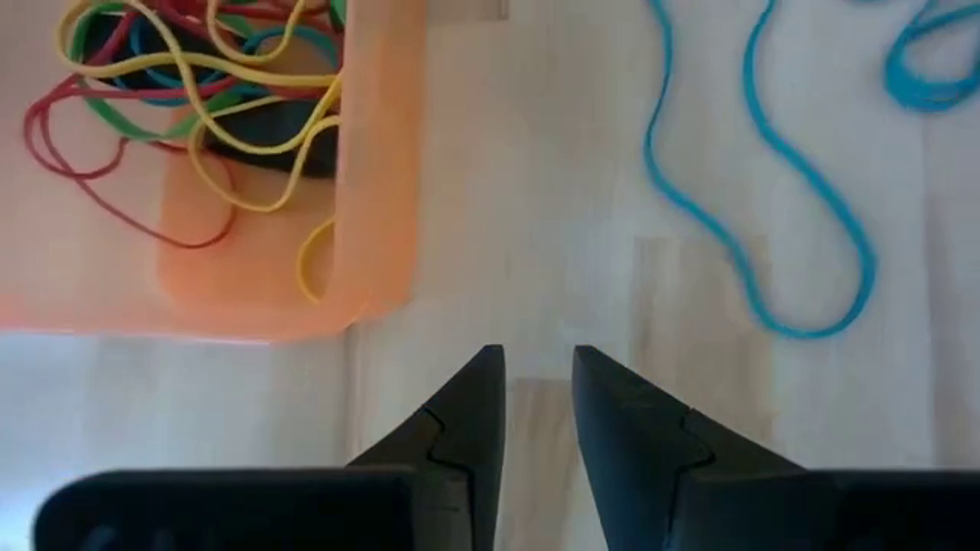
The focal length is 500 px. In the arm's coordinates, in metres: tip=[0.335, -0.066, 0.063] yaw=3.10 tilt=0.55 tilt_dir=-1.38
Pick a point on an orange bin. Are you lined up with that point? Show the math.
Orange bin: pixel (94, 280)
Going straight down, the gripper lands at: (550, 368)
Offset right in the picture ≈ -0.187 m
Offset up in the picture ≈ 0.036 m
Picture right, in the arm's axes = (cos(yaw), sin(yaw)) = (cos(3.10), sin(3.10)) = (-0.999, 0.042)
Picture up, in the arm's axes = (-sin(yaw), cos(yaw)) = (-0.042, -0.999)
Move = offset right * picture right + offset up * picture up = -0.187 * (-0.999, 0.042) + 0.036 * (-0.042, -0.999) = (0.185, -0.044) m
Target = tip + move = (0.335, -0.066) + (0.185, -0.044) = (0.520, -0.110) m
Length of the move = sqrt(0.185^2 + (-0.044)^2) = 0.190 m
Lined up (within 0.02 m)? 0.190 >= 0.02, so no
